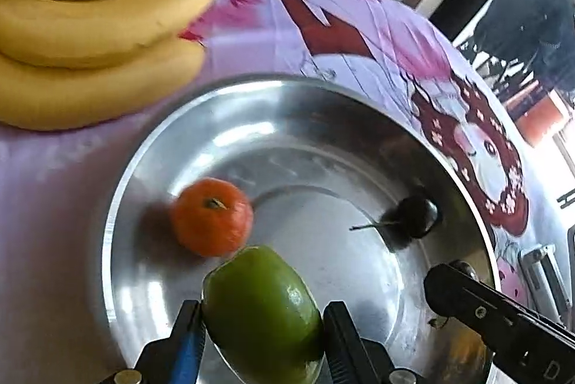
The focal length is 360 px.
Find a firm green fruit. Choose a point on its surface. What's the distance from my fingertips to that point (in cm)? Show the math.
Where the fingertips would meet: at (259, 313), depth: about 13.1 cm
Firm green fruit: at (265, 323), depth: about 10.1 cm
Forward = object depth - fingertip depth = 10.1 - 13.1 = -3.0 cm
Right of the fingertips: about 0.2 cm
Down from the fingertips: about -0.5 cm
Distance = sqrt(forward^2 + right^2 + down^2) = sqrt((-3.0)^2 + 0.2^2 + (-0.5)^2) = 3.0 cm
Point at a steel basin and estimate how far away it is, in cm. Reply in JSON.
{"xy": [121, 226], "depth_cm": 14.5}
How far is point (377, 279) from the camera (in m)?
0.208
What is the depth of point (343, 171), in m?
0.234
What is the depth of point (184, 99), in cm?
17.5
